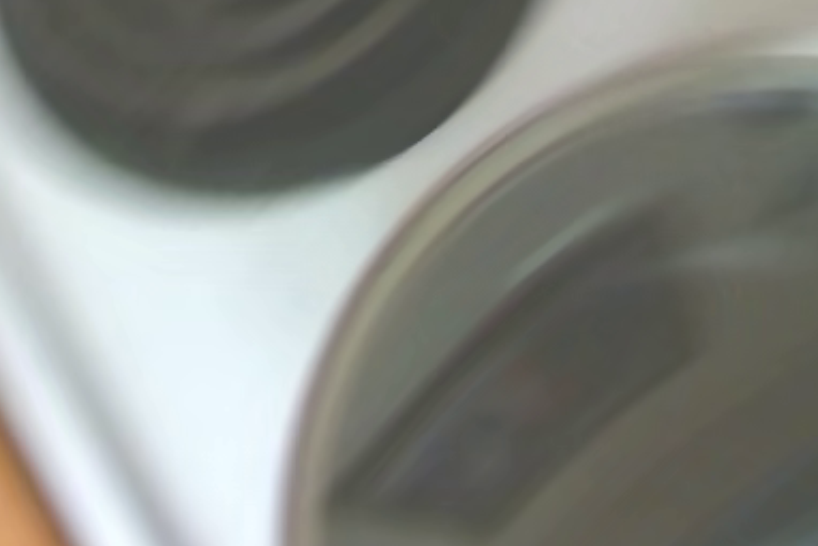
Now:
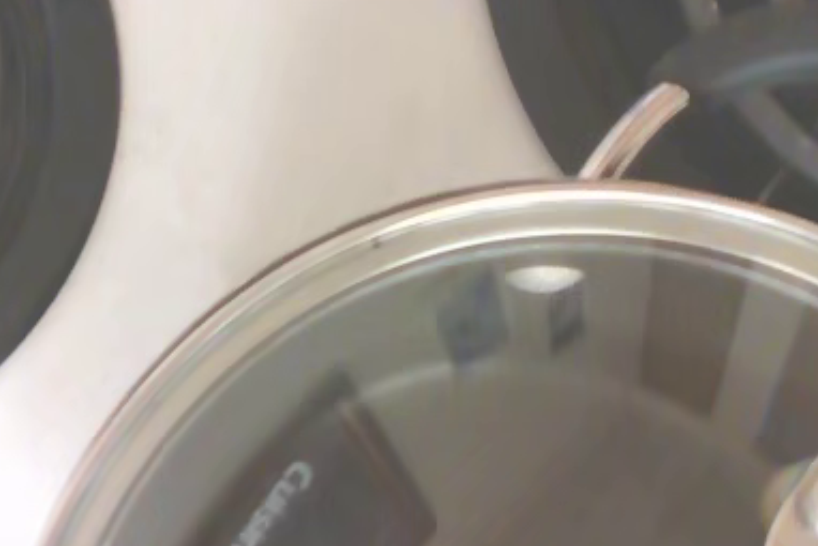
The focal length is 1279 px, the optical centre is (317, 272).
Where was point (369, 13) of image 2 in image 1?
out of view
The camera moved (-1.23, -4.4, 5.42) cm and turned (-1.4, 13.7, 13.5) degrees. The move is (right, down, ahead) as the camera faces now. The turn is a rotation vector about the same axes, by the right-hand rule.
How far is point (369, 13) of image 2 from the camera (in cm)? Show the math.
Same point in image 1: out of view, so can't triangulate
Depth by eye ≈ 33.4 cm
